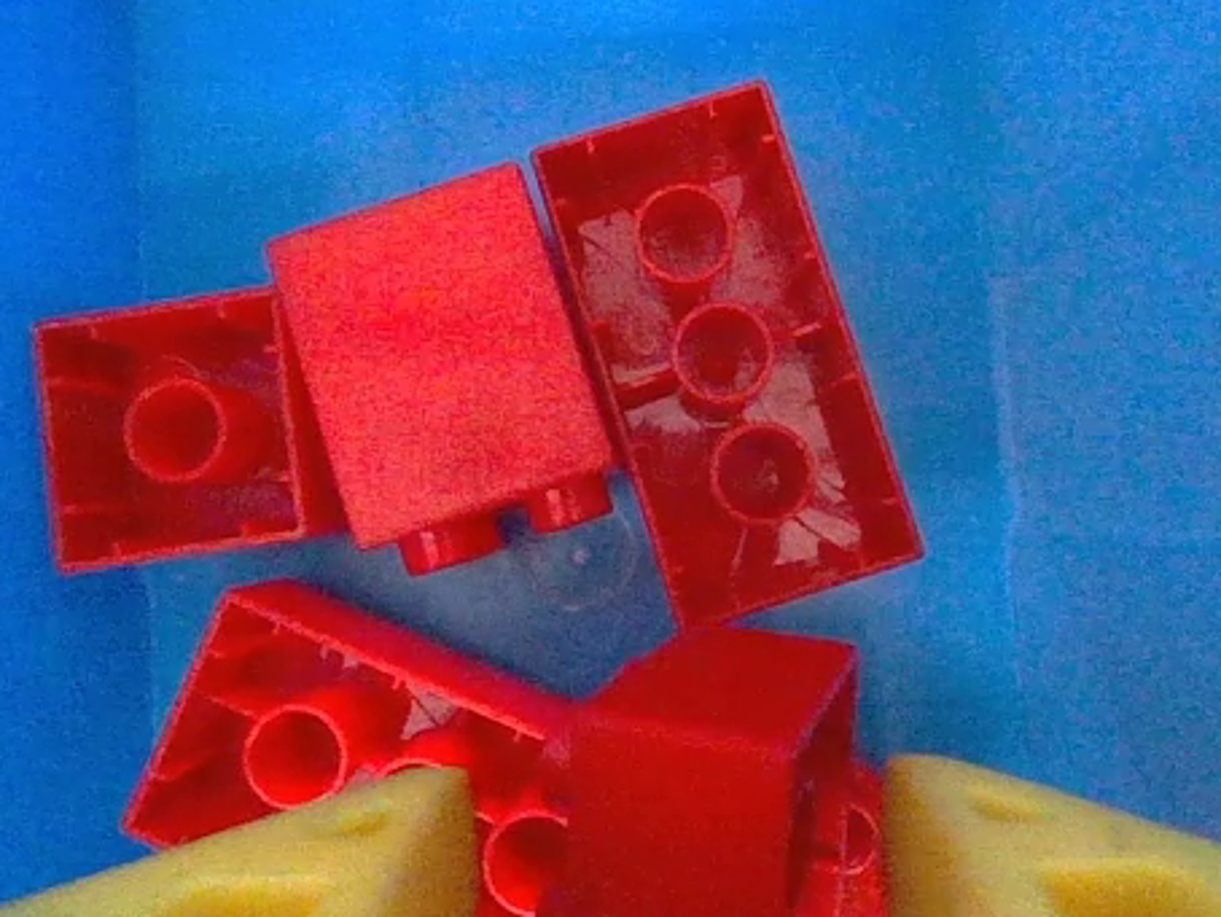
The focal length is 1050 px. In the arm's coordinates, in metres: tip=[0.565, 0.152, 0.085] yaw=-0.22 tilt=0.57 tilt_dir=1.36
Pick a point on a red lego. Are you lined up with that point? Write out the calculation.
Red lego: pixel (754, 442)
Spot straight below the gripper: (682, 812)
Error right in the image ≈ 0.011 m
Error up in the image ≈ 0.037 m
Image right, in the arm's axes = (cos(yaw), sin(yaw)) = (cos(-0.22), sin(-0.22)) = (0.976, -0.218)
Image up, in the arm's axes = (-sin(yaw), cos(yaw)) = (0.218, 0.976)
Move = error right × image right + error up × image up = 0.011 × (0.976, -0.218) + 0.037 × (0.218, 0.976) = (0.019, 0.034) m
New position = tip + move = (0.565, 0.152) + (0.019, 0.034) = (0.584, 0.186) m
Length of the move = √(0.019² + 0.034²) = 0.039 m
Lined up (within 0.02 m)? 0.039 ≥ 0.02, so no
